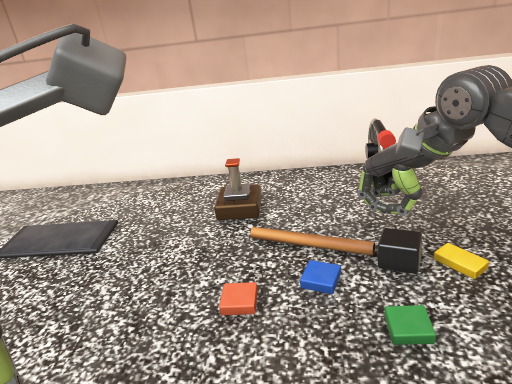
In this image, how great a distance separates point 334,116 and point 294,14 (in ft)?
1.592

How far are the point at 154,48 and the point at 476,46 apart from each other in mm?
1017

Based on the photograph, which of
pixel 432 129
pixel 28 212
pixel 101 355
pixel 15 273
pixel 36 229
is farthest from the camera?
pixel 28 212

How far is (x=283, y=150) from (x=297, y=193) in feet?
0.465

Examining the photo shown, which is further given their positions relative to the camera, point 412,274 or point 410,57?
point 410,57

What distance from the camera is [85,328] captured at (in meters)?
0.593

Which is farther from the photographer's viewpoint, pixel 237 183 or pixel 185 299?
pixel 237 183

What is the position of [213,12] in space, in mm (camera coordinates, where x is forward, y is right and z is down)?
(1244, -132, -559)

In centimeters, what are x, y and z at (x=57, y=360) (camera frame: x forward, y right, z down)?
(54.6, -27.1, 23.0)

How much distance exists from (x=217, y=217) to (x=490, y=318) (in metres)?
0.495

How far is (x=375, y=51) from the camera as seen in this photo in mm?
1264

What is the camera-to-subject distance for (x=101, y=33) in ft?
4.258

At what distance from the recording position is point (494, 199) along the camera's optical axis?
0.768 metres

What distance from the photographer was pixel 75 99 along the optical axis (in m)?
0.162

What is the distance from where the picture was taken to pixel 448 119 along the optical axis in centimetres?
47.3

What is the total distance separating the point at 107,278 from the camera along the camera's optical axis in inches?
27.30

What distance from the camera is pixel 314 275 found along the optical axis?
61.0 cm

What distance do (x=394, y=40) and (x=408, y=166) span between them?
2.794ft

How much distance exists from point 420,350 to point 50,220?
0.798 m

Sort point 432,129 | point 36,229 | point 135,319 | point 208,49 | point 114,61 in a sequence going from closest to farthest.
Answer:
1. point 114,61
2. point 432,129
3. point 135,319
4. point 36,229
5. point 208,49

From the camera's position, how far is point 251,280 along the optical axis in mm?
644

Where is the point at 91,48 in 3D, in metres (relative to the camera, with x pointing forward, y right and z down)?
(0.158, -0.065, -0.057)
